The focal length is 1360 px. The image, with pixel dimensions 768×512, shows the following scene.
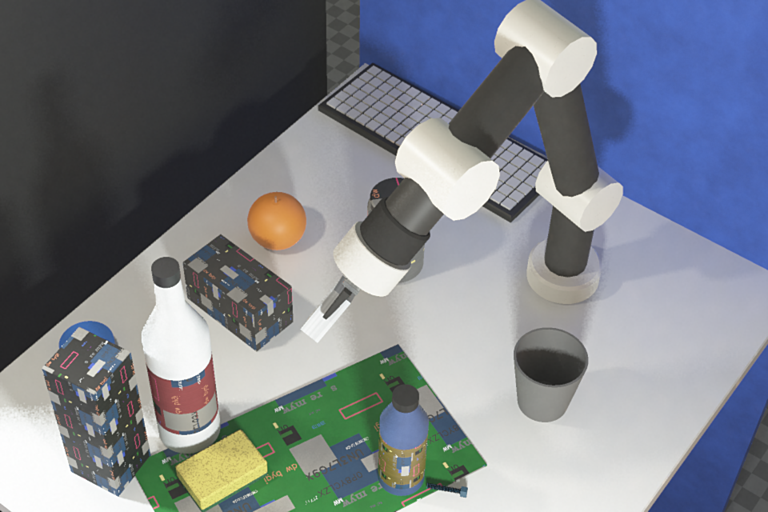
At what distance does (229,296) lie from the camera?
5.630ft

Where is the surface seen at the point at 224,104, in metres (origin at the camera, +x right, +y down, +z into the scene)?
(-0.238, -0.226, 2.031)

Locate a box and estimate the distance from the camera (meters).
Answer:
(98,410), 1.473 meters

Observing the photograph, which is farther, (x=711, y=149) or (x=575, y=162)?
(x=711, y=149)

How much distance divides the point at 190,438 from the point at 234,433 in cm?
5.3

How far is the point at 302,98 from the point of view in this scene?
2.213 meters

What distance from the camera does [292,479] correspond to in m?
1.625

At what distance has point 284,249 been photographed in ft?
6.074

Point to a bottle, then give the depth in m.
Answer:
[402,442], 1.528 m

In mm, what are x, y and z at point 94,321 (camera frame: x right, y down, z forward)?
(-375, 84, 1756)

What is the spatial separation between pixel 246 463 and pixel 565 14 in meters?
0.725

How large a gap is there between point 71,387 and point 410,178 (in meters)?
0.431

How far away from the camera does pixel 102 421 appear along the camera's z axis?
4.892 ft

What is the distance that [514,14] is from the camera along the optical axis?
1448 mm

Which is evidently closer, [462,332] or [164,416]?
[164,416]

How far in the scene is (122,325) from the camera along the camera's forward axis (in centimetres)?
177.7

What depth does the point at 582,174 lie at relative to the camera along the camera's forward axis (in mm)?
1639

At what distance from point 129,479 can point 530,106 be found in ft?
2.128

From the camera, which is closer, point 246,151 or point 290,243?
point 290,243
